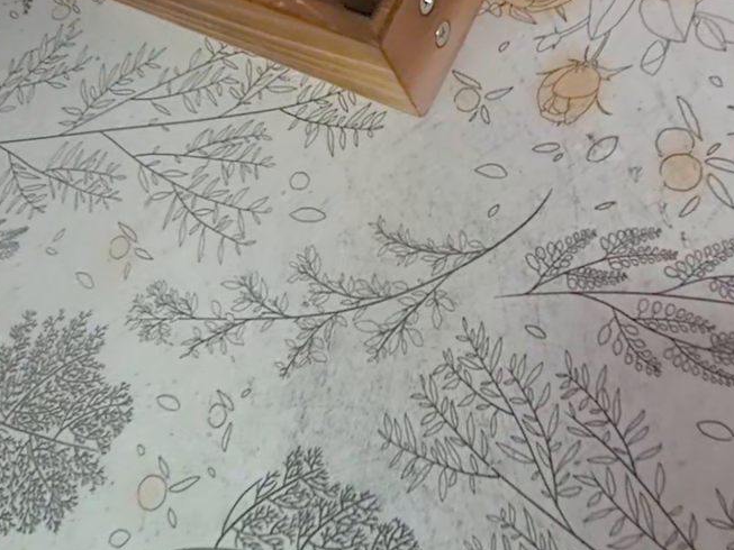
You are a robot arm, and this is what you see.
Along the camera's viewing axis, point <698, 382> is 17.6 centimetres out.
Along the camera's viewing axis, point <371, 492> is 19.8 centimetres out.
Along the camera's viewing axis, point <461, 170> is 21.4 centimetres out.
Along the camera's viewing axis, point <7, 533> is 23.4 centimetres out.
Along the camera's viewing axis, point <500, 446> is 18.9 centimetres out.
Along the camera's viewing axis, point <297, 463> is 20.8 centimetres out.
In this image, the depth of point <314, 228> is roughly 22.6 centimetres.
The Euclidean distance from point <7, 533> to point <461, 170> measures 16.3 centimetres.
